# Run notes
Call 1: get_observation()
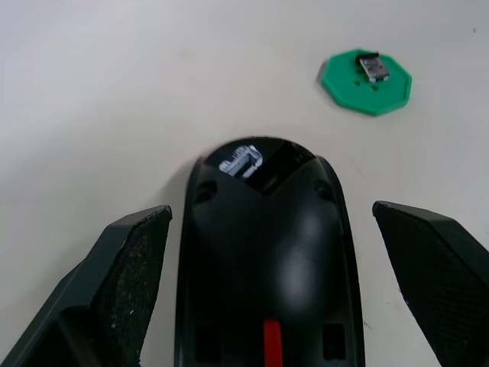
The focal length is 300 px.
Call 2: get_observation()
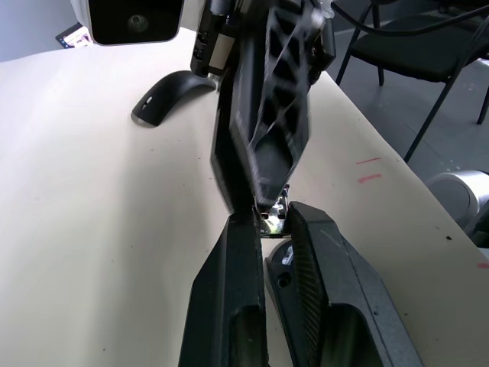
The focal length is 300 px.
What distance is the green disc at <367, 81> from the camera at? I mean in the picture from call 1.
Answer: 16.9 cm from the camera.
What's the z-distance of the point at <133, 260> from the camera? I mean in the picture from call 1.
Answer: Somewhere near 6.9 cm.
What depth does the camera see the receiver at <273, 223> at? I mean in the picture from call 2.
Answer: 9.4 cm.
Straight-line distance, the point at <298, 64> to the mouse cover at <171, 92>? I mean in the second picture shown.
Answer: My estimate is 28.9 cm.
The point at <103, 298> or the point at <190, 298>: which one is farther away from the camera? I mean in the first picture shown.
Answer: Probably the point at <190, 298>.
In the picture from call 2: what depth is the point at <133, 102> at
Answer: The point at <133, 102> sits about 39.9 cm away.
